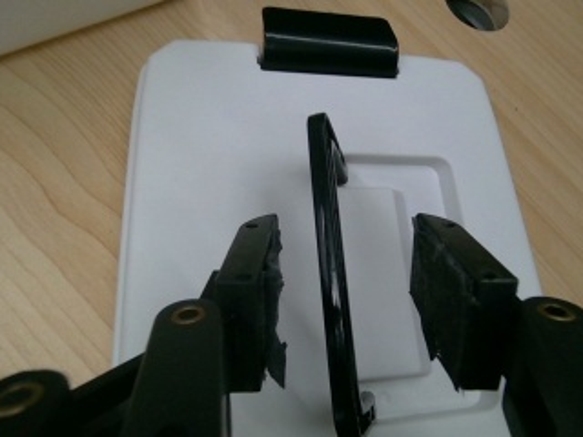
Q1. Which is the closer of the two, the spot at pixel 305,71 or the spot at pixel 61,301?
a. the spot at pixel 61,301 b. the spot at pixel 305,71
A1. a

Q2. Which is the closer of the two, the spot at pixel 194,394 or the spot at pixel 359,113?
a. the spot at pixel 194,394 b. the spot at pixel 359,113
A2. a

Q3. Which is the closer of the two, the spot at pixel 126,343 or the black latch located at 328,42?
a. the spot at pixel 126,343 b. the black latch located at 328,42
A3. a

Q4. Can you tell how far the spot at pixel 409,203 is from the camera?
a. 367 mm b. 88 mm c. 180 mm d. 43 mm
A4. c

